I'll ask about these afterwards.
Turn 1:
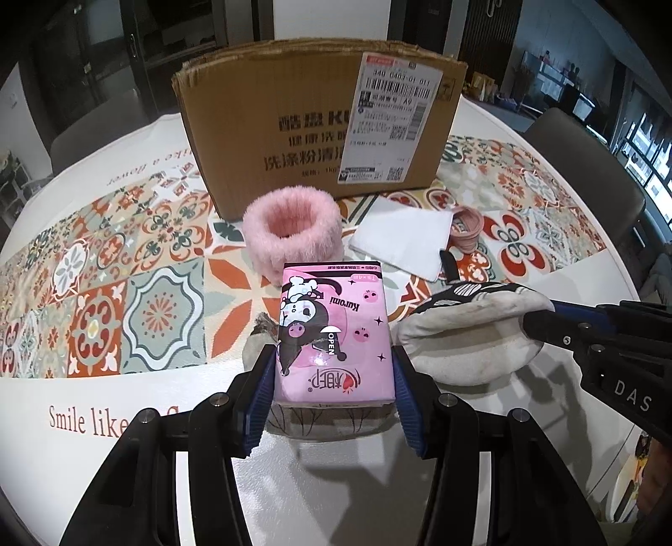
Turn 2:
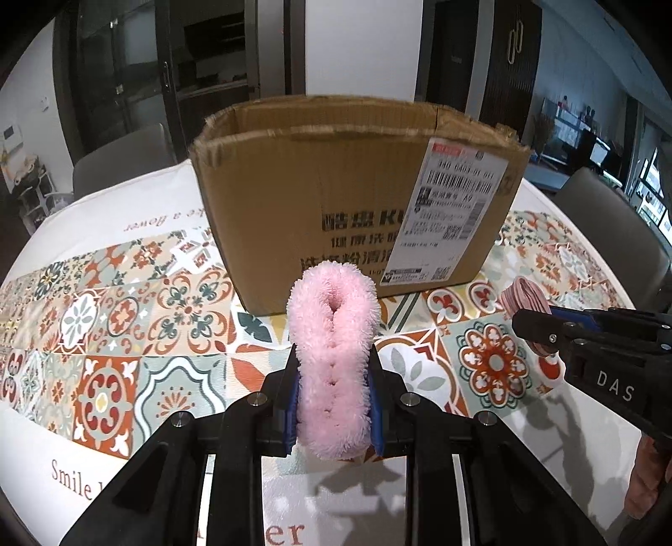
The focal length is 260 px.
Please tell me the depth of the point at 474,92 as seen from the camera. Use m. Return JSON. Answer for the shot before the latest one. {"estimate_m": 1.551}
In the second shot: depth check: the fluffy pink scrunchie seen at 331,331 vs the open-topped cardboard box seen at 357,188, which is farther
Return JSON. {"estimate": "open-topped cardboard box"}
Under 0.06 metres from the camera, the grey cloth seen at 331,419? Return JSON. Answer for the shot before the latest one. {"estimate": false}
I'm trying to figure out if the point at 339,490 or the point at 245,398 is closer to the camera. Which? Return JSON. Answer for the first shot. {"estimate": "point at 245,398"}
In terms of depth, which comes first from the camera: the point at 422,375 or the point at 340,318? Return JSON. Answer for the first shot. {"estimate": "point at 422,375"}
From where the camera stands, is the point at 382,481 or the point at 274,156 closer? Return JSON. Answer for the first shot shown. {"estimate": "point at 382,481"}
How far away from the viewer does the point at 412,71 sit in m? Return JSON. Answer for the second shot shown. {"estimate_m": 0.954}
